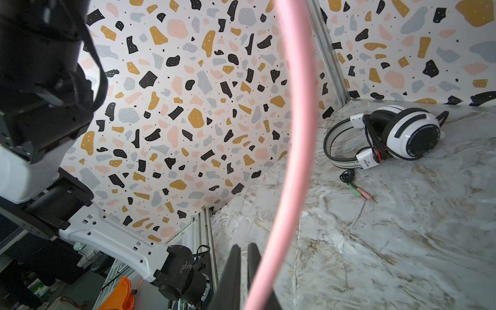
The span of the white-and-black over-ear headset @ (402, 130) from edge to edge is 112 millimetres.
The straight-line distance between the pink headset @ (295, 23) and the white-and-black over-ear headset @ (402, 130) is 430 millimetres.
